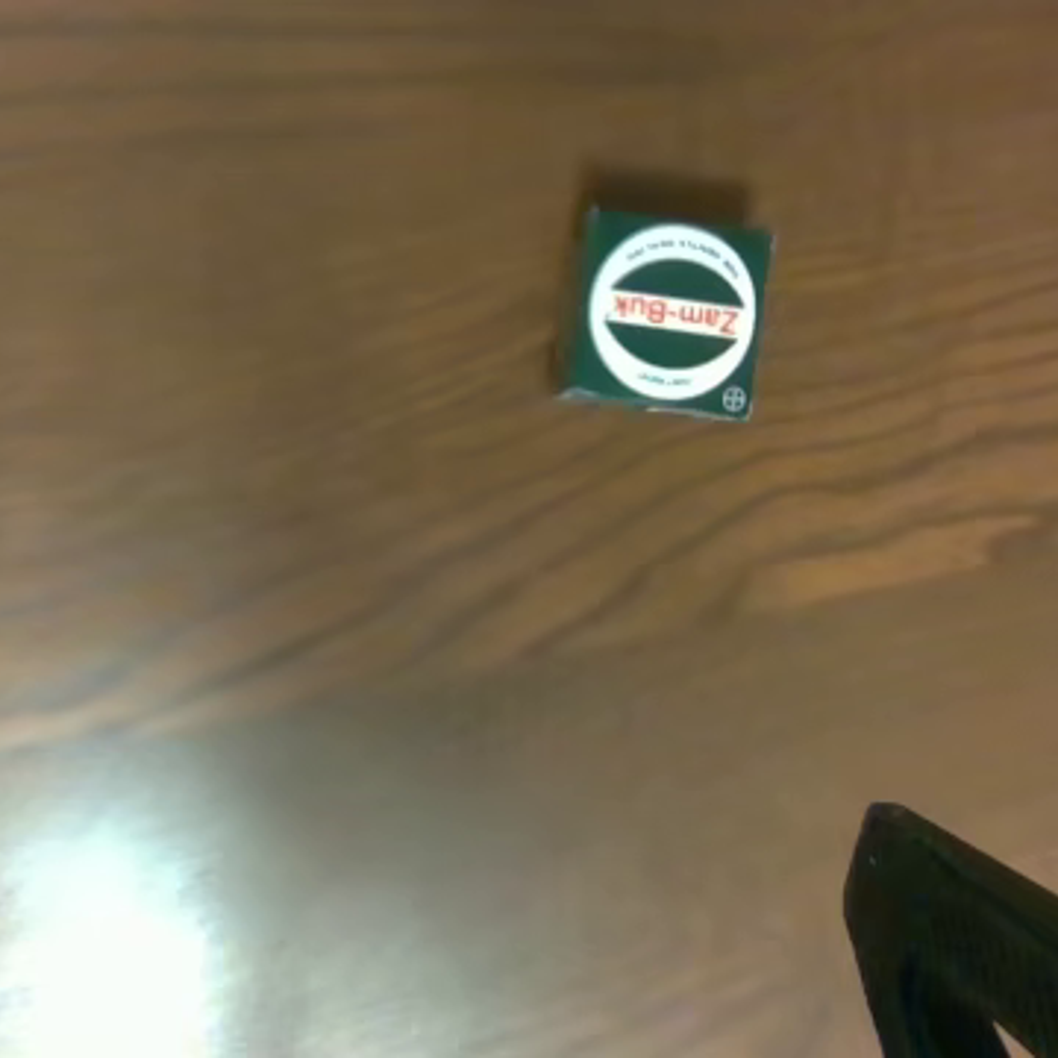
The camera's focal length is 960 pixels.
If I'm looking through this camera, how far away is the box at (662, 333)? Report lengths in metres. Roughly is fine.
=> 0.31 m
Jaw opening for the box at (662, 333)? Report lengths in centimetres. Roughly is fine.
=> 6 cm
